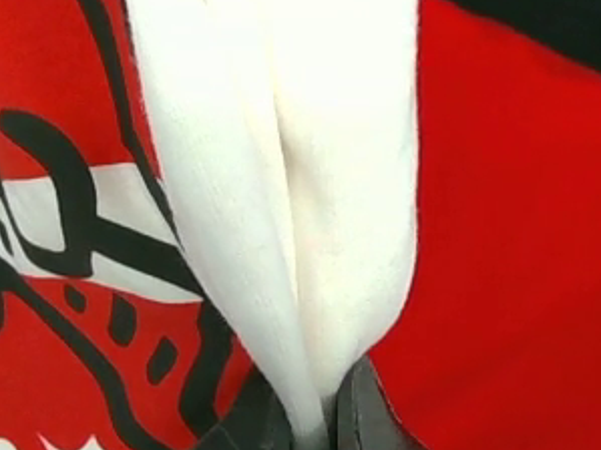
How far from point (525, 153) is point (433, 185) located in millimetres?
41

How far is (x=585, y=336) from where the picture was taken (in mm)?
283

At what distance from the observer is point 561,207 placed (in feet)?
0.94

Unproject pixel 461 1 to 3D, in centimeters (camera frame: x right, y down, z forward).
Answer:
(6.2, -8.6, 30.7)

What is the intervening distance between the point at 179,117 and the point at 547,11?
0.25 metres

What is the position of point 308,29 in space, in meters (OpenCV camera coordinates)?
(0.001, -0.030, 0.122)

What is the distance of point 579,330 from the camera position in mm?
282

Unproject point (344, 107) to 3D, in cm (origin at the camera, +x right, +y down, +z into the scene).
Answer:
(0.7, -1.8, 12.3)

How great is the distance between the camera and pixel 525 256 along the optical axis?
0.28m

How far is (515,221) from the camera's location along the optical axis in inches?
10.95

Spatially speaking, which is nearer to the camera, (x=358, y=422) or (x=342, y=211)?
(x=358, y=422)

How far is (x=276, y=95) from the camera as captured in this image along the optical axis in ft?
0.40

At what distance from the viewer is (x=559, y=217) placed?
0.28m

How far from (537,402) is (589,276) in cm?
5.1

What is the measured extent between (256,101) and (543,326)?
0.19 metres

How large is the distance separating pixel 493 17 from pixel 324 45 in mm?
209

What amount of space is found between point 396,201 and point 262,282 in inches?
1.07

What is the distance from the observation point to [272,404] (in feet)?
0.36

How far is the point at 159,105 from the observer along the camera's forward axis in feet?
0.36
